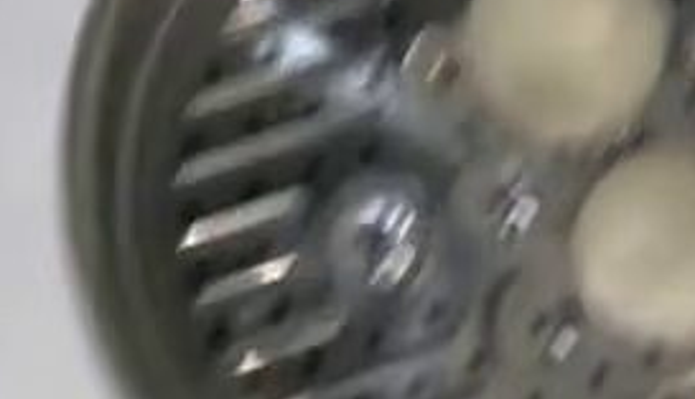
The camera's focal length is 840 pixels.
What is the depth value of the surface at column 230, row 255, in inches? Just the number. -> 12.3
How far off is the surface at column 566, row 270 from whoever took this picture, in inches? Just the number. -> 13.0
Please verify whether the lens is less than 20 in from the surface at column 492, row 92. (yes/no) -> yes
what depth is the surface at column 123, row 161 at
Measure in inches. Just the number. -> 11.7
